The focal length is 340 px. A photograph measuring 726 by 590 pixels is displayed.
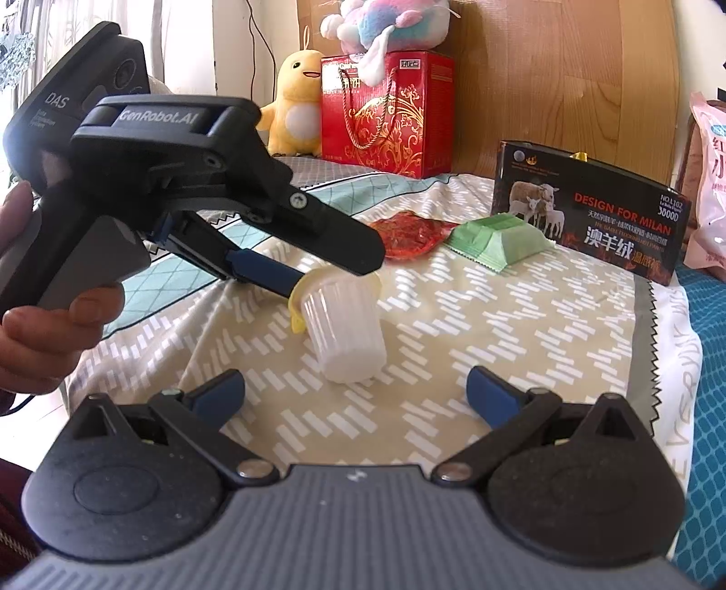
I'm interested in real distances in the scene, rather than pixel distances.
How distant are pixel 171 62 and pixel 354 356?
1.123 m

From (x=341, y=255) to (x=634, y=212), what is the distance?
270 millimetres

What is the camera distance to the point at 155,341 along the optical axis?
0.179m

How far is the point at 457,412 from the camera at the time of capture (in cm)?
13.5

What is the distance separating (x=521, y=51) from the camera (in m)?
0.354

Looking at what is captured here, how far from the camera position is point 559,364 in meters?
0.150

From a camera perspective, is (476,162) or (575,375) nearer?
(575,375)

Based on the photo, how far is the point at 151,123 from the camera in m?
0.071

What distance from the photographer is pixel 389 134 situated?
466 millimetres

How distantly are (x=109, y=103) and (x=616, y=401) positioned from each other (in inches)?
6.84

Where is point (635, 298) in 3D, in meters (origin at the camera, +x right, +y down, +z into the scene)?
(0.213, 0.003, 0.192)

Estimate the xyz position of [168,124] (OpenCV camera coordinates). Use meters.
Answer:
(-0.048, -0.044, 0.070)

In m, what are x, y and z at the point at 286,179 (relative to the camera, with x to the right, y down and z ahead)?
(-0.020, -0.034, 0.096)

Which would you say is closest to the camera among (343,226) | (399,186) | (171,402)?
(171,402)

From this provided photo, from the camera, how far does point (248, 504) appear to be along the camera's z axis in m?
0.046

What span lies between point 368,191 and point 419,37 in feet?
0.812

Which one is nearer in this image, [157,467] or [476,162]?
[157,467]

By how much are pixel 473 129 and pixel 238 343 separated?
48.9 cm

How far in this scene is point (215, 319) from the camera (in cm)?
18.3

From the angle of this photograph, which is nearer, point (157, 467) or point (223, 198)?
point (157, 467)

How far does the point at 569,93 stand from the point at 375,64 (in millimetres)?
275

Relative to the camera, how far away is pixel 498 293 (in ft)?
0.677

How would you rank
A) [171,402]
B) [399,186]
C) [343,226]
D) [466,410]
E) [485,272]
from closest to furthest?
1. [171,402]
2. [343,226]
3. [466,410]
4. [485,272]
5. [399,186]
